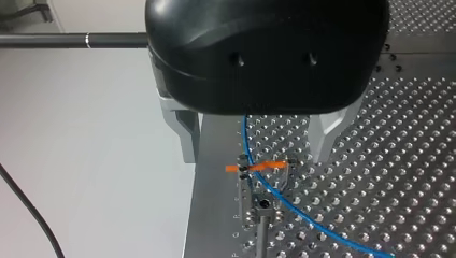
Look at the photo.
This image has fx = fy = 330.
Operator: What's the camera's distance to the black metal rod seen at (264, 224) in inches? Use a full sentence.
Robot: The distance from the camera to the black metal rod seen at (264, 224) is 8.6 inches.
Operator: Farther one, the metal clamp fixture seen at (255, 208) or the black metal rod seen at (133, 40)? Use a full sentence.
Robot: As for the metal clamp fixture seen at (255, 208) and the black metal rod seen at (133, 40), the farther away is the black metal rod.
